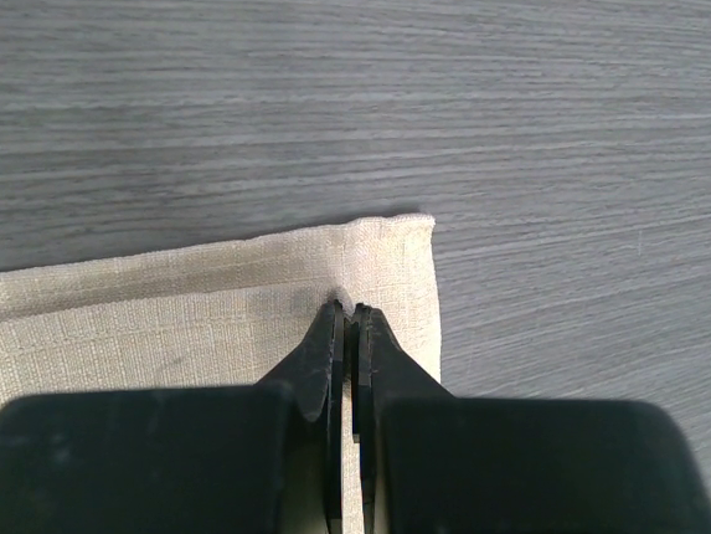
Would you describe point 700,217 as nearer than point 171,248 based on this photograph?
No

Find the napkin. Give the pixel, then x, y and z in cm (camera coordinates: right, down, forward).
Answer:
[152, 309], at (-6.0, 1.3, 14.4)

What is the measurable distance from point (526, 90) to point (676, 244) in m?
0.121

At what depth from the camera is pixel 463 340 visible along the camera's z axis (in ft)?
0.644

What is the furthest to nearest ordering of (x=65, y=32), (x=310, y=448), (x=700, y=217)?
(x=700, y=217) → (x=65, y=32) → (x=310, y=448)

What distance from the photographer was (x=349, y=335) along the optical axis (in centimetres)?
11.7

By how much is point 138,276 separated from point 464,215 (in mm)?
116

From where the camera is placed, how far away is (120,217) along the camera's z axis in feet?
0.461

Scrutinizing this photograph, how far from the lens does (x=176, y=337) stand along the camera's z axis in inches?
5.84

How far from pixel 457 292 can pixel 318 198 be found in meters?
0.068

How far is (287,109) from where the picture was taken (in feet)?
0.502

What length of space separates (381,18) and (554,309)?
139mm

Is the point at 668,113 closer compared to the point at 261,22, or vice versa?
the point at 261,22

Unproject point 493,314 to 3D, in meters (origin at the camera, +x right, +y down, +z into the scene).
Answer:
(0.057, 0.020, 0.200)

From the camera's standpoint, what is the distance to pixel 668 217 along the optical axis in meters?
0.232

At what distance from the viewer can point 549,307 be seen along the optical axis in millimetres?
211

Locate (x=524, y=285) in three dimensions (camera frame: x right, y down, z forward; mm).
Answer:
(71, 8, 204)

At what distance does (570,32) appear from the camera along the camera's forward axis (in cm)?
19.0
